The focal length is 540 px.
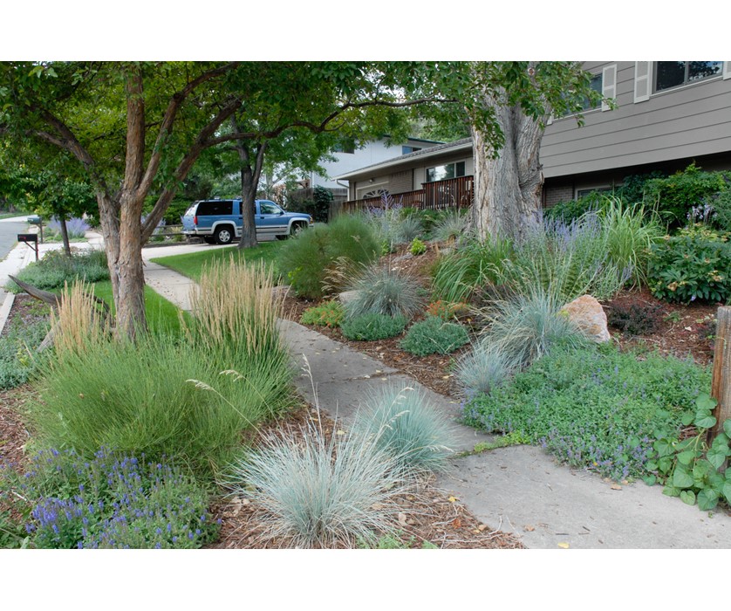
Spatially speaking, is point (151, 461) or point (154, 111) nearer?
point (151, 461)

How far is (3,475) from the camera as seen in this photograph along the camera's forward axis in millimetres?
3373

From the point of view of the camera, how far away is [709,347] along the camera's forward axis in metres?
5.36

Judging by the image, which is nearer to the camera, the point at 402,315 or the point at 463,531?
the point at 463,531

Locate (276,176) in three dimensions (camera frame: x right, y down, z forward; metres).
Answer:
(-5.64, -8.11, 34.22)

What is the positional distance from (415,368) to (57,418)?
357 centimetres

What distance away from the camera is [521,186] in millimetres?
8945

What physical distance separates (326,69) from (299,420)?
2836 millimetres

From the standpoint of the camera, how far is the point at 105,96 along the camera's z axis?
650 cm

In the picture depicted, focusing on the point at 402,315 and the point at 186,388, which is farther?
the point at 402,315

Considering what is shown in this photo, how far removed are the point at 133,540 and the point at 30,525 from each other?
667 millimetres

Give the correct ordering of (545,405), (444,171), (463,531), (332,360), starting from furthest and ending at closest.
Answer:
(444,171) > (332,360) > (545,405) > (463,531)

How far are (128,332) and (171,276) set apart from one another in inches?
364

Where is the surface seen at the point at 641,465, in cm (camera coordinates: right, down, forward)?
(182, 105, 357)

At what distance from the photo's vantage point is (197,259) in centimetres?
1667

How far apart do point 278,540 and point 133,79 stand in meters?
3.75

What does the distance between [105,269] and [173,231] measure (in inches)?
666

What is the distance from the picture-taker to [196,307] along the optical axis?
188 inches

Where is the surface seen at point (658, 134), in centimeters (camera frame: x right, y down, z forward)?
(620, -362, 1151)

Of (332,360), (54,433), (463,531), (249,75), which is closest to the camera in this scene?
(463,531)

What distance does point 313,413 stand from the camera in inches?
181

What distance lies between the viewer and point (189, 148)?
18.4ft

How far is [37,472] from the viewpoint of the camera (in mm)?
3188
